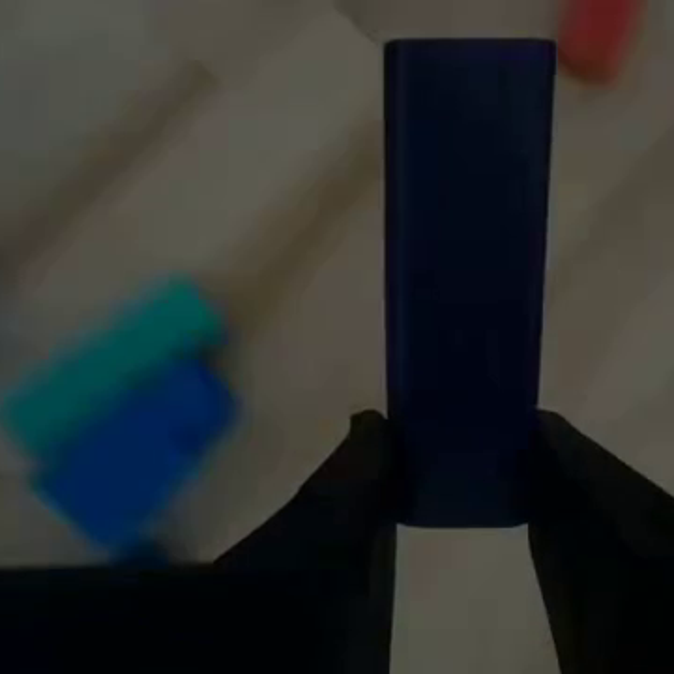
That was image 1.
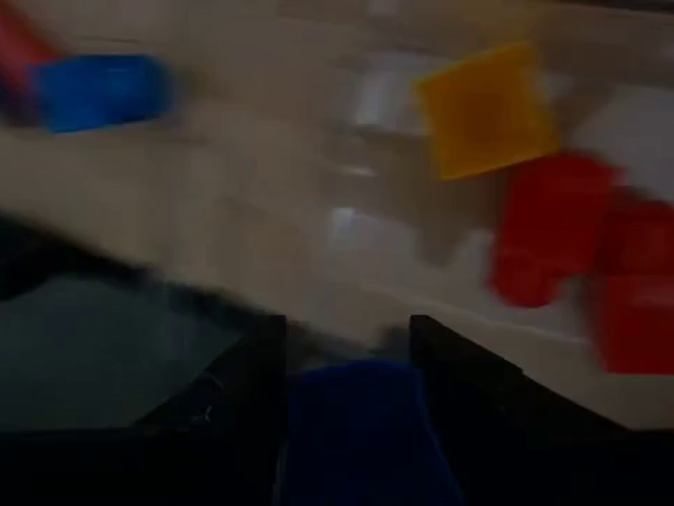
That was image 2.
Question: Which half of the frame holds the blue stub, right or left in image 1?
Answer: right

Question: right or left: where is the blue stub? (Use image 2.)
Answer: left

